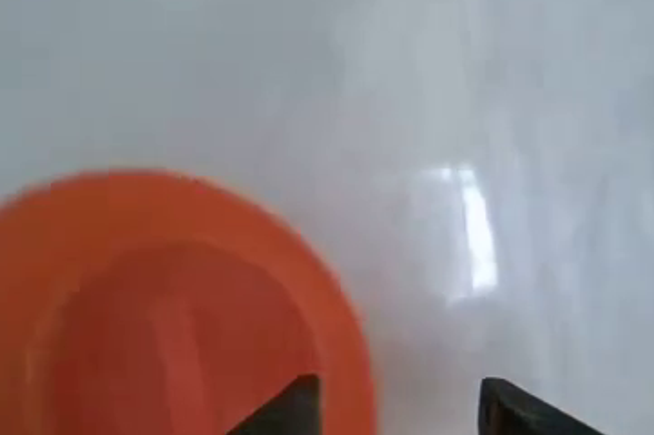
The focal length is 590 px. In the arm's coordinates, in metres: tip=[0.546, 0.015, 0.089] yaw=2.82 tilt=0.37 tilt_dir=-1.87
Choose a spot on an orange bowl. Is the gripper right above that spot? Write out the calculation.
Orange bowl: at (129, 305)
Going straight down, the gripper lands at: (381, 361)
Offset right in the picture ≈ -0.077 m
Offset up in the picture ≈ 0.017 m
Picture right, in the arm's axes = (cos(yaw), sin(yaw)) = (cos(2.82), sin(2.82)) = (-0.949, 0.316)
Picture up, in the arm's axes = (-sin(yaw), cos(yaw)) = (-0.316, -0.949)
Move = offset right * picture right + offset up * picture up = -0.077 * (-0.949, 0.316) + 0.017 * (-0.316, -0.949) = (0.068, -0.040) m
Target = tip + move = (0.546, 0.015) + (0.068, -0.040) = (0.614, -0.025) m
Length of the move = sqrt(0.068^2 + (-0.040)^2) = 0.079 m
Lined up (within 0.02 m)? 0.079 >= 0.02, so no
